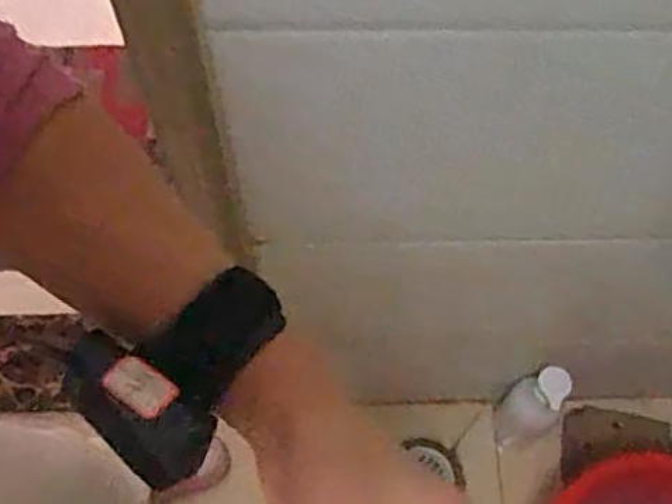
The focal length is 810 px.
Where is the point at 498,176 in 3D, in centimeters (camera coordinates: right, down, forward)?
(13.7, -6.4, 67.7)

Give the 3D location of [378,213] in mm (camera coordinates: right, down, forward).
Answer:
(38, -35, 722)

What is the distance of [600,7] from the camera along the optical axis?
49.6 centimetres

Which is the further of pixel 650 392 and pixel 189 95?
pixel 650 392

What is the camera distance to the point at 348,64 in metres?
0.555

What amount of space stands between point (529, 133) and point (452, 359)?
511 millimetres

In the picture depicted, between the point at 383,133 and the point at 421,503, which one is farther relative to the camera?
the point at 383,133

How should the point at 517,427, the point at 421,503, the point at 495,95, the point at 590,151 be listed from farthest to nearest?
1. the point at 517,427
2. the point at 590,151
3. the point at 495,95
4. the point at 421,503

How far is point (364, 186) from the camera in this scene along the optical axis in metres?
0.685

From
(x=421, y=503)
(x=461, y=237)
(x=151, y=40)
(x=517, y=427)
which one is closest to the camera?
(x=421, y=503)

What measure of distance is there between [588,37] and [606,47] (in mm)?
19

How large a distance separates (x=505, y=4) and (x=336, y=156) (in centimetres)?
21.0

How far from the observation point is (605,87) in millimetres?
573

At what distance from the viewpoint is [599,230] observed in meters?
0.753

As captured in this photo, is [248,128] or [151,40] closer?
[151,40]

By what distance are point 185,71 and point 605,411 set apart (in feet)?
3.340

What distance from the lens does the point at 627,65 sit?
54.8 centimetres

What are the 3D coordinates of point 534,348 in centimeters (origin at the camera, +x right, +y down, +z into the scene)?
(26.8, 13.0, 107.5)

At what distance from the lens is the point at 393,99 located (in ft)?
1.937

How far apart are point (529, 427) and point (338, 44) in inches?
31.92

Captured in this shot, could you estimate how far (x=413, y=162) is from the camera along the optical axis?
0.659m

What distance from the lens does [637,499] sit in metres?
1.016
